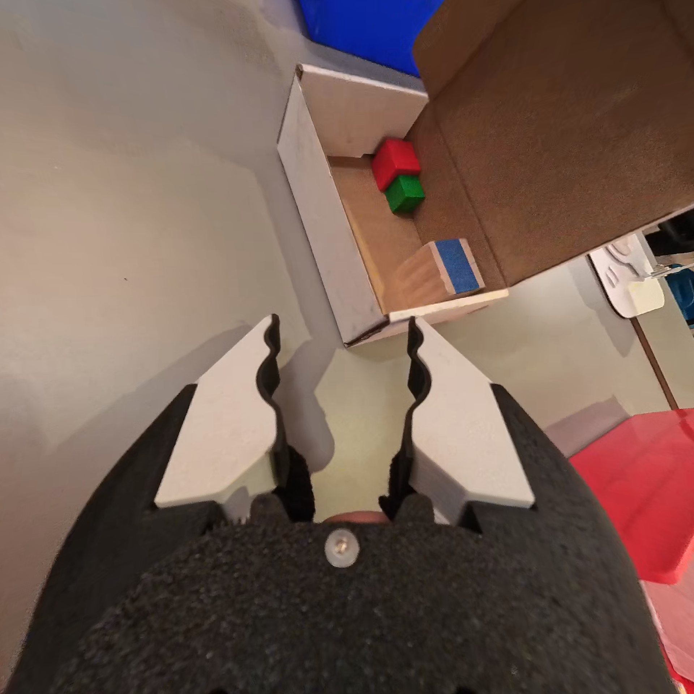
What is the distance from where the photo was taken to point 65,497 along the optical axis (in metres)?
0.120

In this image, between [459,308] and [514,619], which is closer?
[514,619]

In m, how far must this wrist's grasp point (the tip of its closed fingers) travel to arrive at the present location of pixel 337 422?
0.066

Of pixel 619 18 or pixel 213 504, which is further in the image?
pixel 619 18

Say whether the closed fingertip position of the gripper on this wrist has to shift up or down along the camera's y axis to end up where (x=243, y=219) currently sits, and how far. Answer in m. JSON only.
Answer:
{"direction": "up", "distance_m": 0.066}

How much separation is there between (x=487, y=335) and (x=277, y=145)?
0.727 feet

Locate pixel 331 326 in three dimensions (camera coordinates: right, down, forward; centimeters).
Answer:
(-1.0, -1.3, 19.2)

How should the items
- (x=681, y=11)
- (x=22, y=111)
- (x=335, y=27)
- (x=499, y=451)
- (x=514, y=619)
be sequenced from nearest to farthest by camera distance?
(x=514, y=619), (x=499, y=451), (x=681, y=11), (x=22, y=111), (x=335, y=27)

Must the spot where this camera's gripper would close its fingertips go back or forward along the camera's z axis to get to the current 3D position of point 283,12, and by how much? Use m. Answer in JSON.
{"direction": "forward", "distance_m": 0.099}

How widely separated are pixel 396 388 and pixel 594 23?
0.210 metres

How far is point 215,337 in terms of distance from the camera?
0.526 feet

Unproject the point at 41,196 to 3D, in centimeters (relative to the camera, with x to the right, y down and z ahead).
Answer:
(-15.0, -7.4, 14.3)

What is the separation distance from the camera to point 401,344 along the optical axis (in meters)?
0.212

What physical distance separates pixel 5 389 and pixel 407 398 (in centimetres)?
20.2

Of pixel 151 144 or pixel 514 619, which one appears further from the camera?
pixel 151 144

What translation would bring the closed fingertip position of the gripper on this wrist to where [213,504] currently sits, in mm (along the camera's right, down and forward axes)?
(-27, 48, -92)

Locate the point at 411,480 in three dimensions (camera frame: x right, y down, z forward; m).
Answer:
(0.017, 0.036, 0.079)

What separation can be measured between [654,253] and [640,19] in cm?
191.2

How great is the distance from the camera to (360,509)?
6.65 inches

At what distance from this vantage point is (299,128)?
174mm

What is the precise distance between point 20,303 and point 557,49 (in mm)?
287

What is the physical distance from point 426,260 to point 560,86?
106 millimetres

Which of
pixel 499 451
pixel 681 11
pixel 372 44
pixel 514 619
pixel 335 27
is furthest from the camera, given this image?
pixel 372 44

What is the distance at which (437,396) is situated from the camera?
0.085 m

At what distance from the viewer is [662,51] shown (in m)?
0.125

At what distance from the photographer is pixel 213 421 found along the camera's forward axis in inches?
3.07

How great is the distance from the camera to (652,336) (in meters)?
0.391
